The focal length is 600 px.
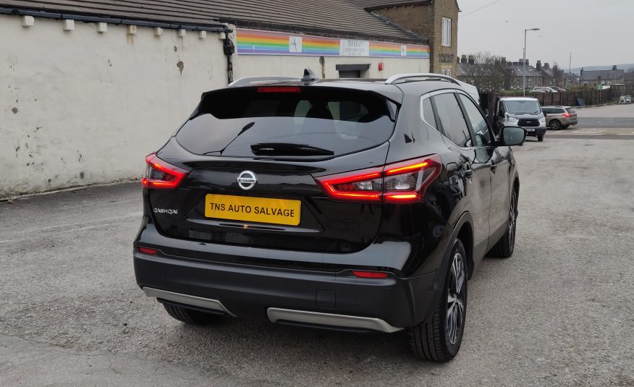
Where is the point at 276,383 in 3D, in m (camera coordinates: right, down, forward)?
(-0.23, 1.08, 3.42)

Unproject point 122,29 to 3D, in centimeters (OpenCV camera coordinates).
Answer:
(-421, -356, 1294)

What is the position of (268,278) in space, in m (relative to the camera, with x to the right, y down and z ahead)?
(-0.26, 0.45, 3.14)

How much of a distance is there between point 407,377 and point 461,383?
0.30 m

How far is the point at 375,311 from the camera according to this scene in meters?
3.04

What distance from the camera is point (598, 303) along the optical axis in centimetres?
473

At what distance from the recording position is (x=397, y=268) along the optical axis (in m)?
3.05

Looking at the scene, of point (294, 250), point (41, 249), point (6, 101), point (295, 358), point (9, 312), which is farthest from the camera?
point (6, 101)

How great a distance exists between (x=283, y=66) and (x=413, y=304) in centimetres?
1678

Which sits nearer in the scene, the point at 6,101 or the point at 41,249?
the point at 41,249

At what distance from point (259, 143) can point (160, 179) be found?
2.13 ft

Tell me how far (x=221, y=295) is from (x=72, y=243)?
4.32 meters

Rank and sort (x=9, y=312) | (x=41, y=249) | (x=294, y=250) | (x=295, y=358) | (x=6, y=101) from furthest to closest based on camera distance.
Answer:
(x=6, y=101)
(x=41, y=249)
(x=9, y=312)
(x=295, y=358)
(x=294, y=250)

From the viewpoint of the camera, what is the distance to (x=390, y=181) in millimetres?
3092

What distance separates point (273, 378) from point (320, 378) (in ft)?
0.88

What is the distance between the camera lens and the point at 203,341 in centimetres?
403

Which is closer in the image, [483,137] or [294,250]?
[294,250]

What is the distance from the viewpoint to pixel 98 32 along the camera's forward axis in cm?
1239

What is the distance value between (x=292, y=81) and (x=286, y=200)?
0.99 m

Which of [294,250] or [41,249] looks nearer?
[294,250]

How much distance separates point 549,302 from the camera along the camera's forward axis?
478cm

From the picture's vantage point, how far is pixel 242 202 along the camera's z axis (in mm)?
3264

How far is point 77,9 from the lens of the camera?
12.1 m
